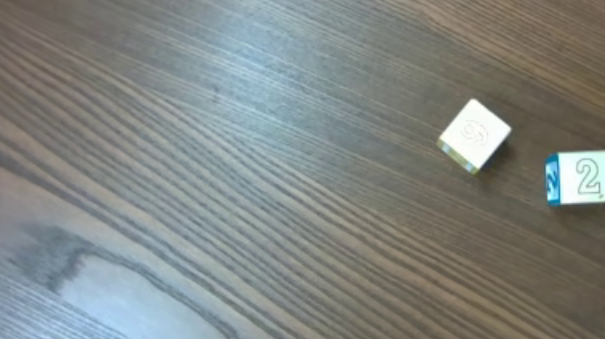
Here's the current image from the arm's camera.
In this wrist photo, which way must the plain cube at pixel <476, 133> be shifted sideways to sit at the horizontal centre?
left
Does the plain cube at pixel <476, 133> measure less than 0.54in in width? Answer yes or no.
no
